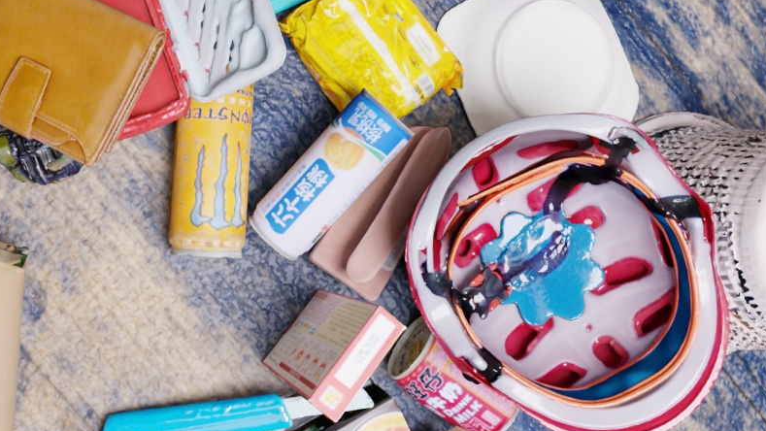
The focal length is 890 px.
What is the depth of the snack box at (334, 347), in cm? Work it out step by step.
Edges: (378, 305), (304, 397)
Real size parallel to the image plane ≈ 8.6 cm
Apparent size = √((378 − 304)² + (397 − 305)²) = 118 px
Distance from the camera = focal length × real size ÷ apparent size = 890 × 8.6 ÷ 118 = 64.9 cm
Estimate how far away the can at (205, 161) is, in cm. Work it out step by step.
Edges: (216, 99), (207, 256)
Real size parallel to the image plane ≈ 12.1 cm
Apparent size = √((216 − 207)² + (256 − 99)²) = 157 px
Distance from the camera = focal length × real size ÷ apparent size = 890 × 12.1 ÷ 157 = 68.6 cm
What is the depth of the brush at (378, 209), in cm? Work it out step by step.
Edges: (445, 127), (339, 281)
Real size parallel to the image plane ≈ 14.8 cm
Apparent size = √((445 − 339)² + (281 − 127)²) = 187 px
Distance from the camera = focal length × real size ÷ apparent size = 890 × 14.8 ÷ 187 = 70.4 cm
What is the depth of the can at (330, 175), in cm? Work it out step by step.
Edges: (389, 111), (267, 244)
Real size parallel to the image plane ≈ 13.8 cm
Apparent size = √((389 − 267)² + (244 − 111)²) = 180 px
Distance from the camera = focal length × real size ÷ apparent size = 890 × 13.8 ÷ 180 = 68.2 cm
